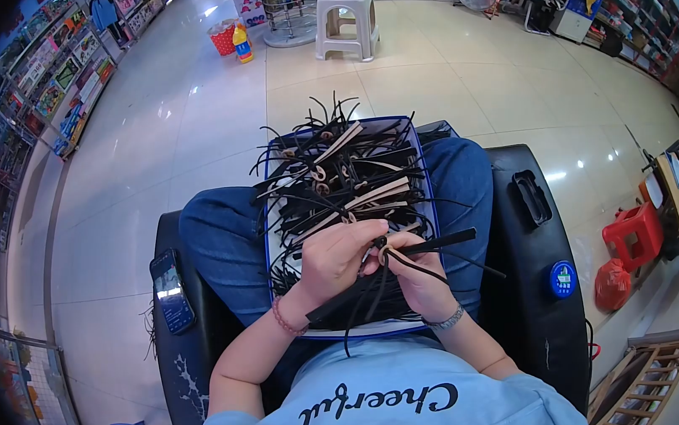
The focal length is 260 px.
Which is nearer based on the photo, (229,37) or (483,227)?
(483,227)

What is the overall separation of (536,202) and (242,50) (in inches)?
71.10

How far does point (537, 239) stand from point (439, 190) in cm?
22.2

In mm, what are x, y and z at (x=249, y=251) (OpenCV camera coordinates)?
(-150, 64, 406)

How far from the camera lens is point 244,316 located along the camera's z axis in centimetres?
42.2

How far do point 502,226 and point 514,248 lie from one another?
0.049 metres

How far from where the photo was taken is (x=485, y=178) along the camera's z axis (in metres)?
0.395

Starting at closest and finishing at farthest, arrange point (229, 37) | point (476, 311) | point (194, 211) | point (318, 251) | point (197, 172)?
1. point (318, 251)
2. point (194, 211)
3. point (476, 311)
4. point (197, 172)
5. point (229, 37)

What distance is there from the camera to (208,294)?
43.7cm

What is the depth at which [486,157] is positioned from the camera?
40.5 centimetres

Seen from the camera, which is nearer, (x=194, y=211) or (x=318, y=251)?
(x=318, y=251)

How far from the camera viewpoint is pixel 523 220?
39.1 centimetres

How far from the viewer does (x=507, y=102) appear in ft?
4.199

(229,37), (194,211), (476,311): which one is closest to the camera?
(194,211)

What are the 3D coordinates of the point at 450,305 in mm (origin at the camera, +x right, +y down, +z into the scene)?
(136, 115, 284)

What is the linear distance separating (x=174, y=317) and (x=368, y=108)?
46.20 inches

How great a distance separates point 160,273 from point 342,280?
1.300 ft

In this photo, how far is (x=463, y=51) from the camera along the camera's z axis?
4.814 ft

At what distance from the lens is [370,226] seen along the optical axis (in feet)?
0.887

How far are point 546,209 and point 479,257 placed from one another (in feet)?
0.554

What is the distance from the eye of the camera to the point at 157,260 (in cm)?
42.6

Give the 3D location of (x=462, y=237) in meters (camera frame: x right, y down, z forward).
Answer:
(0.133, 0.027, 0.256)

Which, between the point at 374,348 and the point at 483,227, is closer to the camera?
the point at 374,348
